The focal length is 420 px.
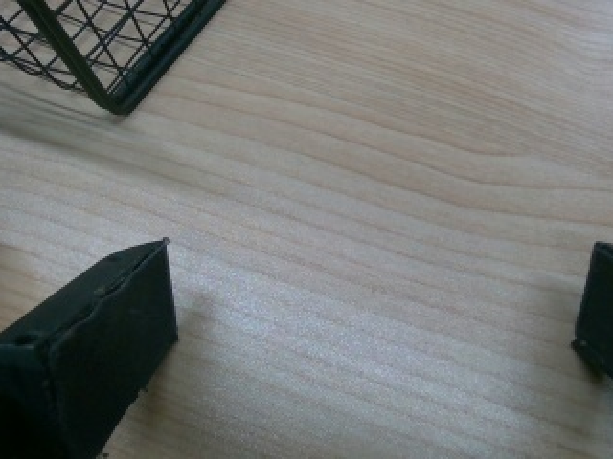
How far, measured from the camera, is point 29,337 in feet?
0.182

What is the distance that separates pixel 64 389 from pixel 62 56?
8.7 centimetres

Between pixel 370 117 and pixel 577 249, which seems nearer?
pixel 577 249

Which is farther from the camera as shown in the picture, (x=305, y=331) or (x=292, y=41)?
(x=292, y=41)

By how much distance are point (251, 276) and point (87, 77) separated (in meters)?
0.069

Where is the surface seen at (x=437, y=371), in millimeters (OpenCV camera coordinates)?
(29, 32, 90)

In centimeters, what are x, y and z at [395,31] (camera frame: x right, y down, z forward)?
(3.1, -6.8, 14.1)

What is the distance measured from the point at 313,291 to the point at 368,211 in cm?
2.6

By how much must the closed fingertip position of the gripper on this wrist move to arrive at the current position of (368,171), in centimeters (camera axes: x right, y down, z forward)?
(0.0, -2.3, 0.4)

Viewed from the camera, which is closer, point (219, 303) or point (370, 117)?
point (219, 303)

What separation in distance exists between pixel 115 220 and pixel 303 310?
0.056 meters

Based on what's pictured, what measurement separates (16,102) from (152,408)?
0.351ft

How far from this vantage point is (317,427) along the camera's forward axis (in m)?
0.087

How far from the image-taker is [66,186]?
120mm

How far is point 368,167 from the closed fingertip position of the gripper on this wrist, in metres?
0.024

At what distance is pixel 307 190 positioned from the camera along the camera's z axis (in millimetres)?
114

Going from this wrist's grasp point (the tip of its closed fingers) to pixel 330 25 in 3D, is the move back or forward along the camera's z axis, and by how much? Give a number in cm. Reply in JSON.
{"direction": "forward", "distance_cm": 3.3}

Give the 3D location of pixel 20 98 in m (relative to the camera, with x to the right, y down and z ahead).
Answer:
(-0.090, -0.041, 0.137)

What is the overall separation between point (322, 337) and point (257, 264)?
0.024m

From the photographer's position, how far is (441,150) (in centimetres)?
11.7

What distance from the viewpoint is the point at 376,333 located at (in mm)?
95

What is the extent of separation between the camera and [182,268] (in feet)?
0.349

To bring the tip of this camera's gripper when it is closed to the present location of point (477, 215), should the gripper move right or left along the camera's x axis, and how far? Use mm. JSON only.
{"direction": "right", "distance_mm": 28}

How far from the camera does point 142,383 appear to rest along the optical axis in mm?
75

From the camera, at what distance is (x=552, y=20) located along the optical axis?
13.8 cm
